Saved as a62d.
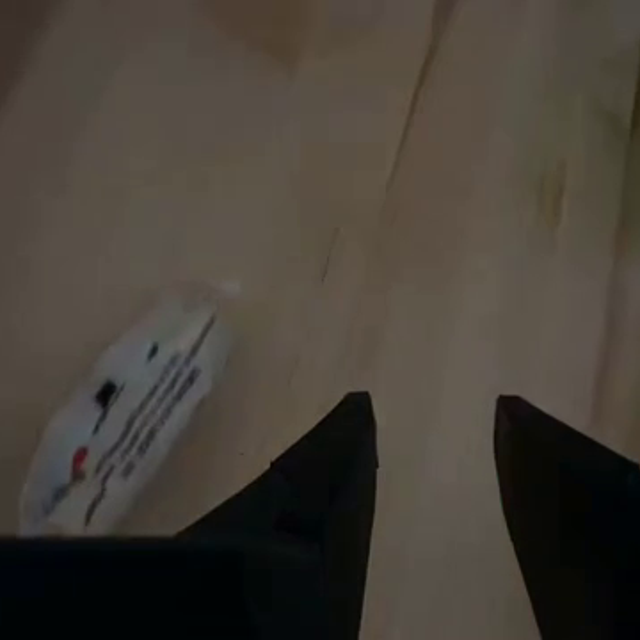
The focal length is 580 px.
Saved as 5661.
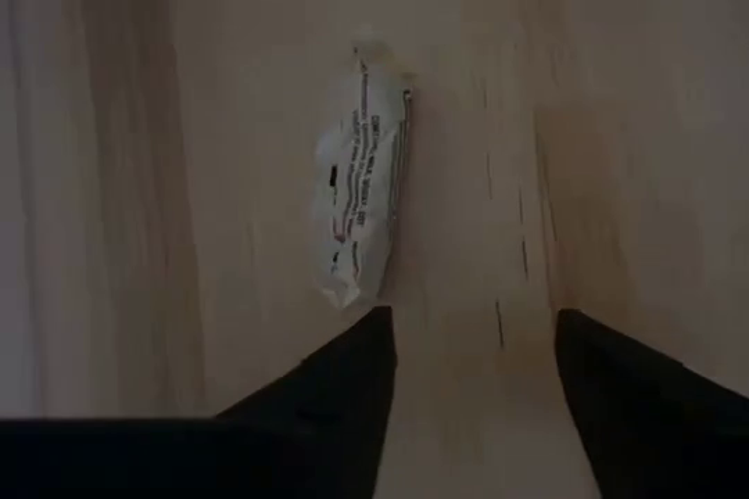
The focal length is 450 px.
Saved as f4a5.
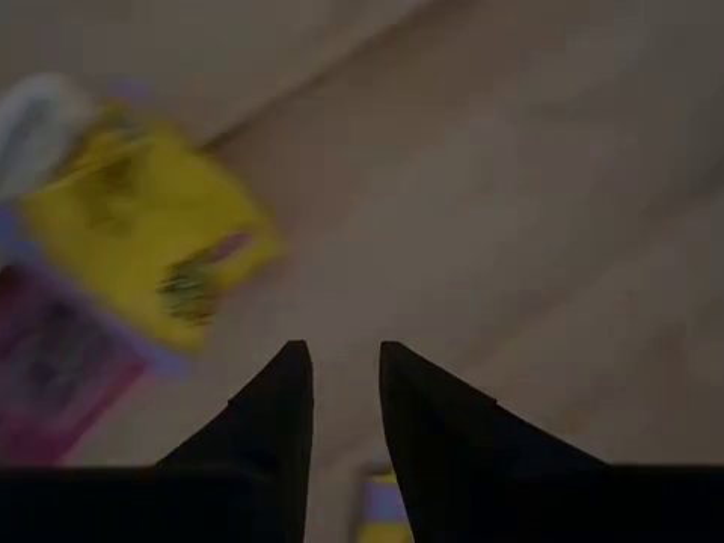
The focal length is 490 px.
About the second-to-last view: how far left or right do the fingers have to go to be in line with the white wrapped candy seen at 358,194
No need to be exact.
34 millimeters left

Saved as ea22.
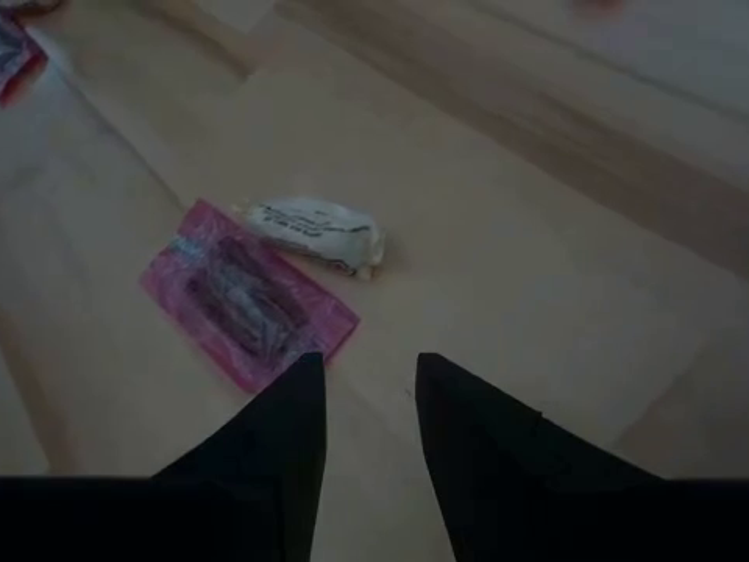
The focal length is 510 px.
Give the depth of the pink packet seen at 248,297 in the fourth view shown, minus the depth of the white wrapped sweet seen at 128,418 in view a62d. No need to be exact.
78 millimeters

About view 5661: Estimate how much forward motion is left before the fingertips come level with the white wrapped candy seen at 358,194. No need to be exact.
32 millimeters

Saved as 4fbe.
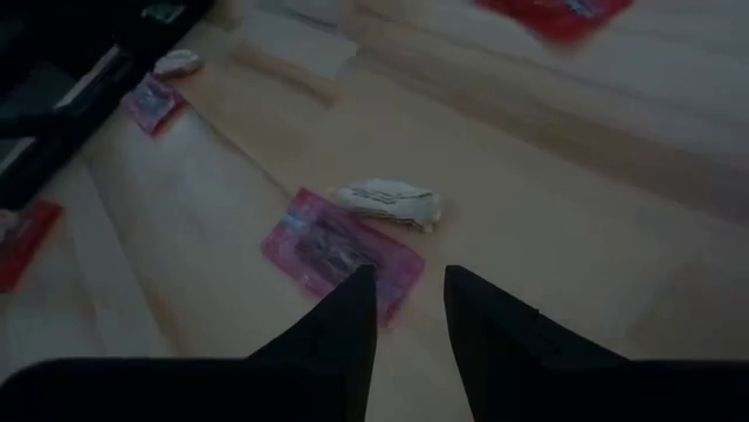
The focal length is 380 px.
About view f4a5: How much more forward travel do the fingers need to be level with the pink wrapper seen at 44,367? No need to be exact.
54 millimeters

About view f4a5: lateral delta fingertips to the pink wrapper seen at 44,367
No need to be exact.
102 millimeters left

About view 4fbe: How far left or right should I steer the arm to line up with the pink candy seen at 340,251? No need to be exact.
34 millimeters left

